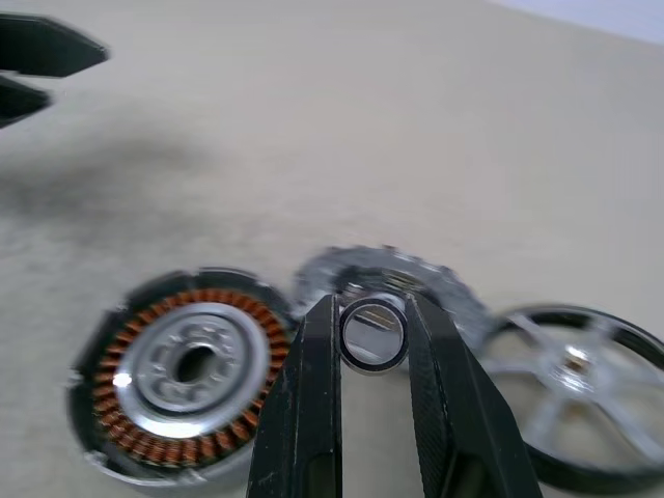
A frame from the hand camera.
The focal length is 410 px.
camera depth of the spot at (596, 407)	150 millimetres
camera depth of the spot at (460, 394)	68 millimetres
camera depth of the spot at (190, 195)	250 millimetres
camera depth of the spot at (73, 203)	242 millimetres
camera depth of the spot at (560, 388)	152 millimetres
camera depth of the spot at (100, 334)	167 millimetres
